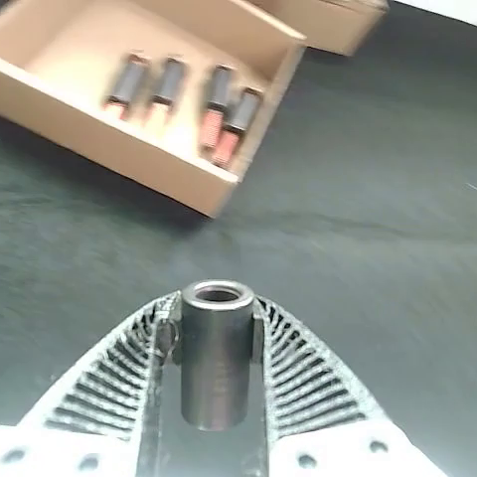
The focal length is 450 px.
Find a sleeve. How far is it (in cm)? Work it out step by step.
Location: (217, 350)
Edge pixels: (211, 430), (219, 281)
Apparent size = sqrt((219 - 211)^2 + (430 - 281)^2) = 149 px
Actual size ≈ 4.2 cm
Distance = focal length * actual size / apparent size = 450 * 4.2 / 149 = 12.7 cm
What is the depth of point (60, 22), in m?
0.315
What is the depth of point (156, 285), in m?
0.259
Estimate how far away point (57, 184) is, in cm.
26.7
